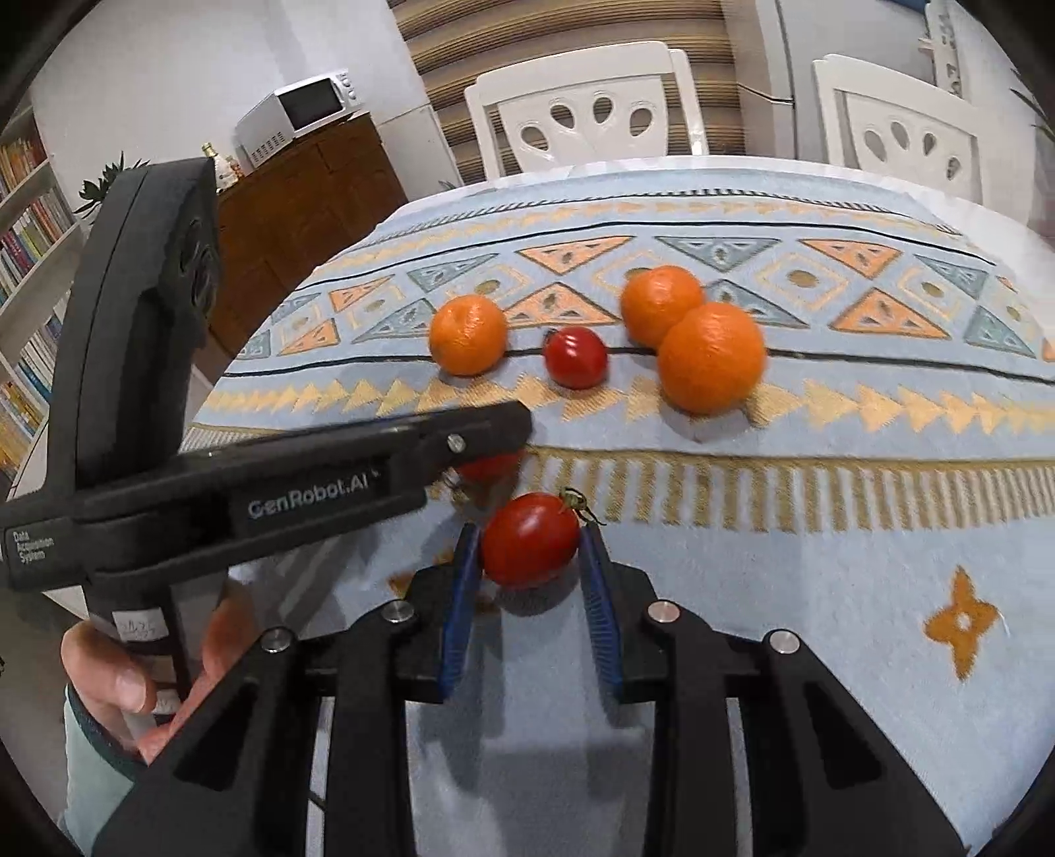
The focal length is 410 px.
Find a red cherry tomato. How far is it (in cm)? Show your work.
Position in the image: (573, 352)
Opposite edges: (544, 357), (607, 357)
Apparent size = 607 - 544 = 63 px
Actual size ≈ 2.7 cm
Distance from the camera = focal length * actual size / apparent size = 410 * 2.7 / 63 = 17.6 cm
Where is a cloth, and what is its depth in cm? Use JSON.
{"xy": [874, 510], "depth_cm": 10.6}
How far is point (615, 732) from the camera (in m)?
0.095
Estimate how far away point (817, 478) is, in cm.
12.2
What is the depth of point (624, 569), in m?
0.095
